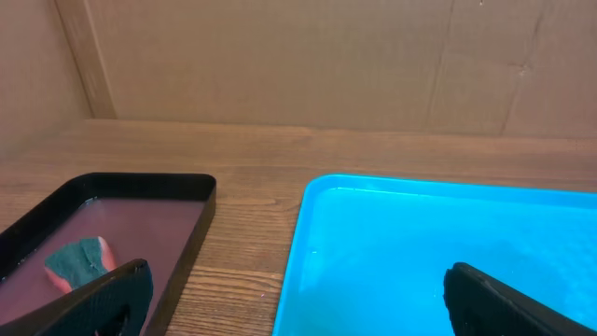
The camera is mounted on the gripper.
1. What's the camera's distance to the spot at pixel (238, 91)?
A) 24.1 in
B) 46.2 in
A
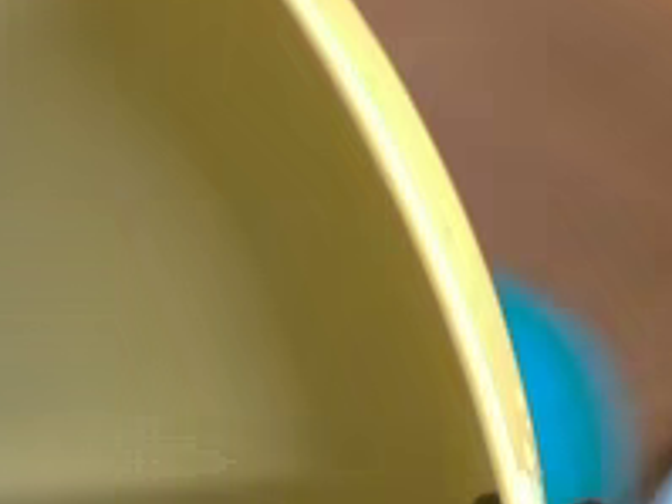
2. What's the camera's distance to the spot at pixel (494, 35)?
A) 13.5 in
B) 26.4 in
A
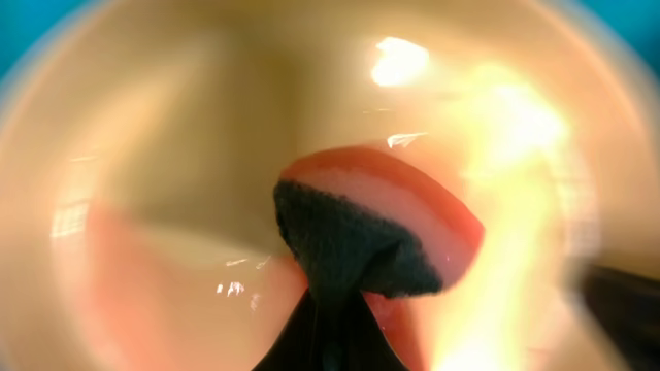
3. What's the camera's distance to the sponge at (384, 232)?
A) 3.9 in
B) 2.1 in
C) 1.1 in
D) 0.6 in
A
